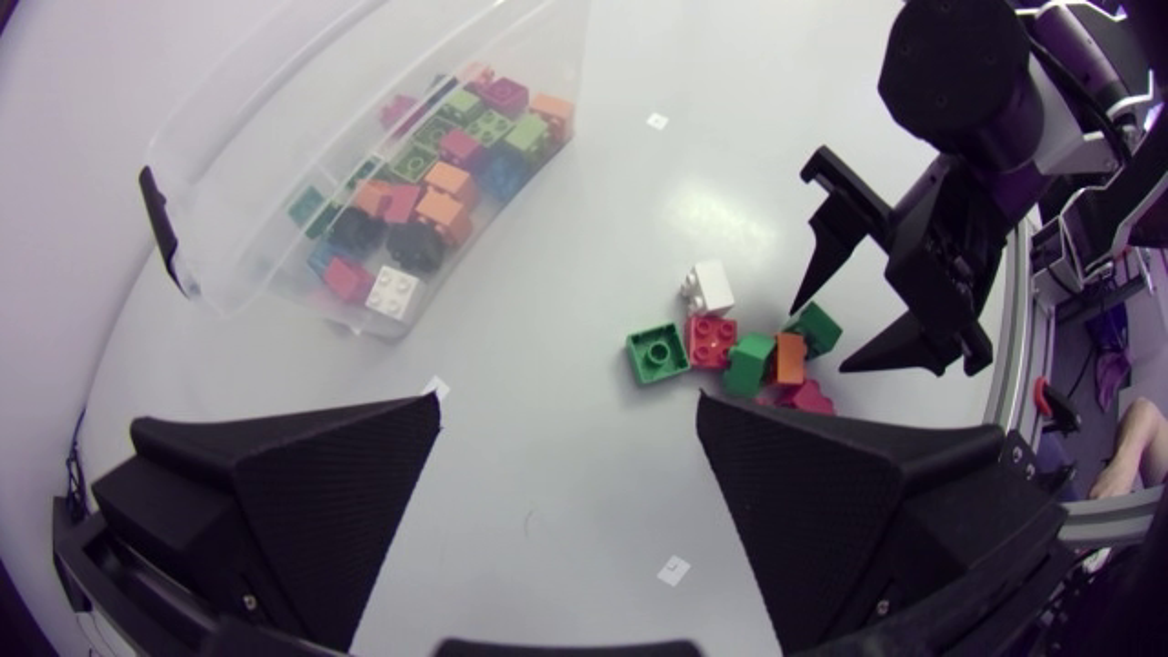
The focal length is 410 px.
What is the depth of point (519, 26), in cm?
16.9
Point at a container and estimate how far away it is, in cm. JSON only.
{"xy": [371, 126], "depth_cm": 12.9}
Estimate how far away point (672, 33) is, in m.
0.377
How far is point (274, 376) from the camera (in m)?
0.275
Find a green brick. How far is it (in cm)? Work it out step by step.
Pixel: (654, 345)
Endpoints: (632, 361), (683, 345)
Apparent size = √((683 − 632)² + (361 − 345)²) = 53 px
Physical size ≈ 3.4 cm
Depth = focal length × physical size / apparent size = 410 × 3.4 / 53 = 26.3 cm
